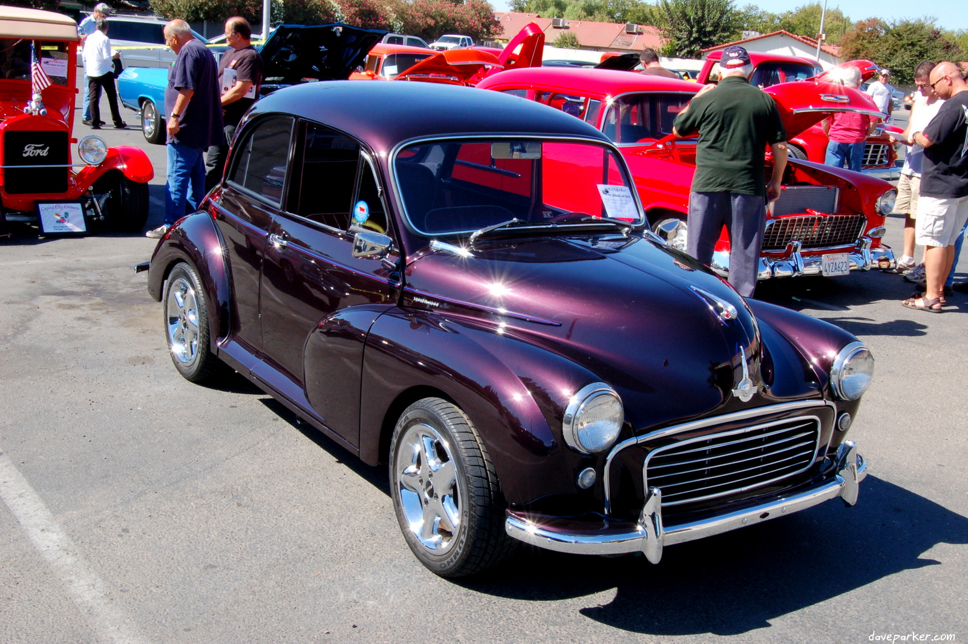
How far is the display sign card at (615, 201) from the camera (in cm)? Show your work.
Edges: (597, 184), (639, 217)
True size ≈ 28.0 cm
Apparent size = √((639 − 597)² + (217 − 184)²) = 53 px
Focal length ≈ 810 px
Distance from the camera = focal length × true size ÷ apparent size = 810 × 28.0 ÷ 53 = 427.9 cm
